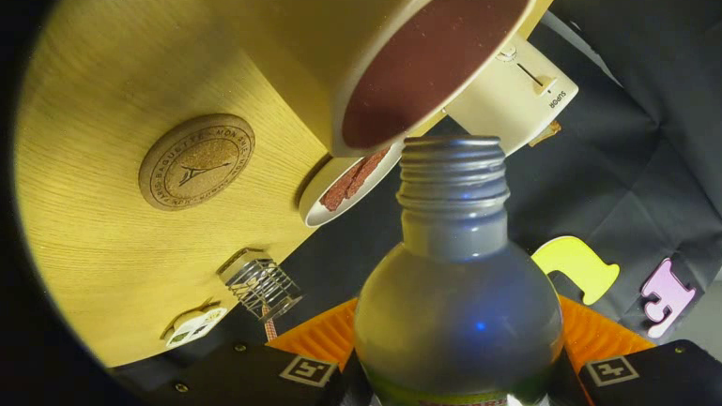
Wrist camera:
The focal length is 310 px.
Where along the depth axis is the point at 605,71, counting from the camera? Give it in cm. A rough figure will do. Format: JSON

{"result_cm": 64}

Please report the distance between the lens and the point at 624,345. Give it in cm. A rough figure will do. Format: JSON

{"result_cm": 6}

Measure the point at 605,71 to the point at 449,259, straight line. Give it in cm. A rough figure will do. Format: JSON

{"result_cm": 102}

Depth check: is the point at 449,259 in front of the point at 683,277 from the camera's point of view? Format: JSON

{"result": true}

